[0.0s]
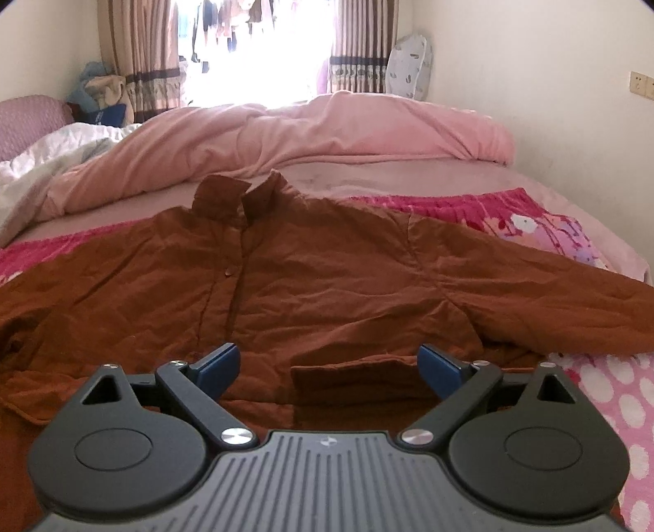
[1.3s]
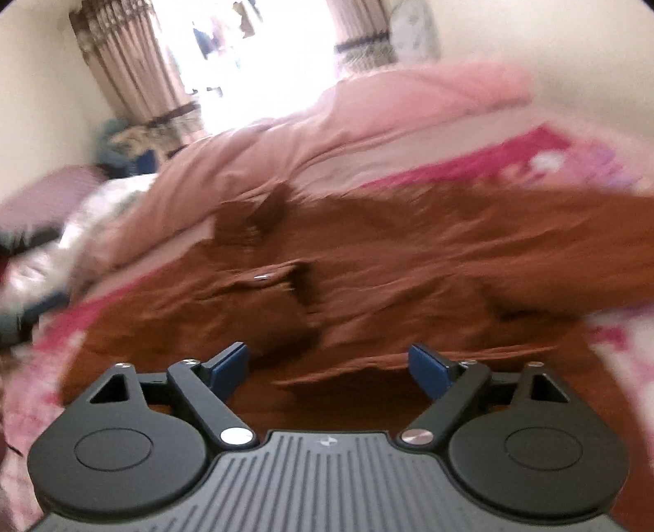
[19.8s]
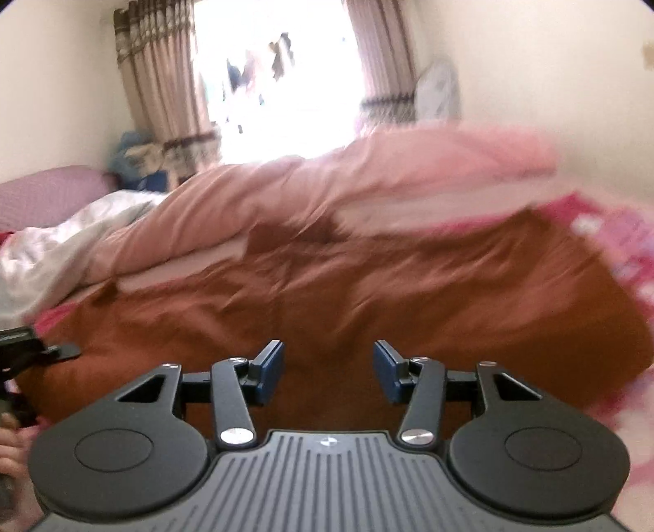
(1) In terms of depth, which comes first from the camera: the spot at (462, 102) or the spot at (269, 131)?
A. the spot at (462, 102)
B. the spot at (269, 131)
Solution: A. the spot at (462, 102)
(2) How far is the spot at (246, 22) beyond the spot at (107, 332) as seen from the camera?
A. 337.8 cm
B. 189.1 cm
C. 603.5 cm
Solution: B. 189.1 cm
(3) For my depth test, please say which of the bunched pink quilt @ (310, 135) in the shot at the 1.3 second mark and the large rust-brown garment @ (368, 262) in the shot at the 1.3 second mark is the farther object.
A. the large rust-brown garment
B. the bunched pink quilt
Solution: B. the bunched pink quilt
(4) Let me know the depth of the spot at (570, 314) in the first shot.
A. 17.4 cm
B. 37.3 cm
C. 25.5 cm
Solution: C. 25.5 cm
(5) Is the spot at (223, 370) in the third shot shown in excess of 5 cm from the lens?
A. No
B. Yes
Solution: B. Yes
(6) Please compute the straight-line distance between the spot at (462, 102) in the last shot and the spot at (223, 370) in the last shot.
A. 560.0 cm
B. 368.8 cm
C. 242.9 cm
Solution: C. 242.9 cm
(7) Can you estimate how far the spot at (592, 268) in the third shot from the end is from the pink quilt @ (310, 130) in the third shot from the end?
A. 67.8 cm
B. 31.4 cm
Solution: A. 67.8 cm
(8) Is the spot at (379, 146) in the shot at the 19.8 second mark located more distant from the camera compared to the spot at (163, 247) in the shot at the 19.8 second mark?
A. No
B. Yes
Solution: B. Yes
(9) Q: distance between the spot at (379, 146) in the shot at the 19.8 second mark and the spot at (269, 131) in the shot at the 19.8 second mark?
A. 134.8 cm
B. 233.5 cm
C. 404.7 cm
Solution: B. 233.5 cm
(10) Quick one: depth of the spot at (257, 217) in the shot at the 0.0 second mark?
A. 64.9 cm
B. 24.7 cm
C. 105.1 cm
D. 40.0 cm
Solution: D. 40.0 cm
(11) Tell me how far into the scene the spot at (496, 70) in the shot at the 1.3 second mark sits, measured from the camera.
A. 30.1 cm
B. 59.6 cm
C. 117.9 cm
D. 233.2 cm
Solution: B. 59.6 cm
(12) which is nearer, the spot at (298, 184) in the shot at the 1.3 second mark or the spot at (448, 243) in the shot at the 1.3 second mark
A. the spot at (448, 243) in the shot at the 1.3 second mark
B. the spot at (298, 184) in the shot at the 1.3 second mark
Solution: A. the spot at (448, 243) in the shot at the 1.3 second mark
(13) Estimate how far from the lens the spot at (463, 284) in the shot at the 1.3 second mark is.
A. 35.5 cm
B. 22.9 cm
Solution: B. 22.9 cm
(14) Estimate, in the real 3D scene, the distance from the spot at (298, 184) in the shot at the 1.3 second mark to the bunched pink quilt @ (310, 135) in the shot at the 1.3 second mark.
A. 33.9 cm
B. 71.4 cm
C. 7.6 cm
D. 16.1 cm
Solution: D. 16.1 cm
